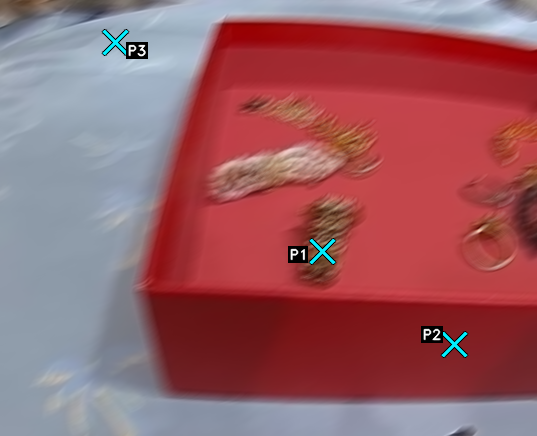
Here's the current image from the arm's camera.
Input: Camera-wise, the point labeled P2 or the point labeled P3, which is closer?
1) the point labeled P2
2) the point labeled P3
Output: 1
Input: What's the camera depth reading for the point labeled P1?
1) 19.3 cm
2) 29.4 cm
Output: 1
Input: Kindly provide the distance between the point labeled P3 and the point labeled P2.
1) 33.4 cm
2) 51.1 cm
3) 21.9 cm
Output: 1
